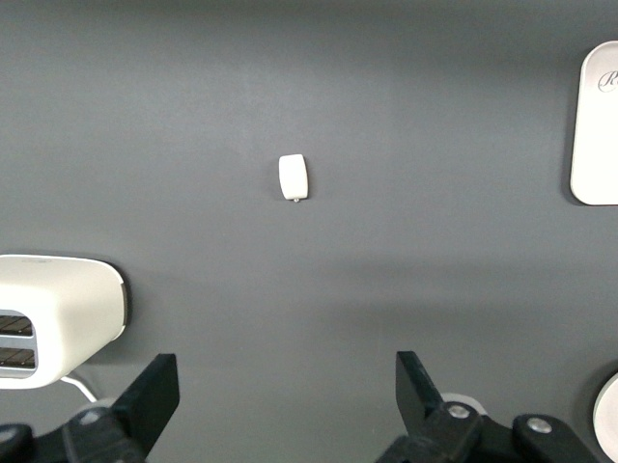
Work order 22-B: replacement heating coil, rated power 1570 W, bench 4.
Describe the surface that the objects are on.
The objects are on a plain, smooth grey surface.
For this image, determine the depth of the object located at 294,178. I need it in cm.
Approximately 53.2 cm.
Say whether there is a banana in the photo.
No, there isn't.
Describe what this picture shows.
A white toaster, a small white object and other partly visible white items are on a grey surface, with black gripper parts along the bottom edge.
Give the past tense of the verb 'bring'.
Brought
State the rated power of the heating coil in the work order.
1570 W
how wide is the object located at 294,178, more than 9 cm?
No.
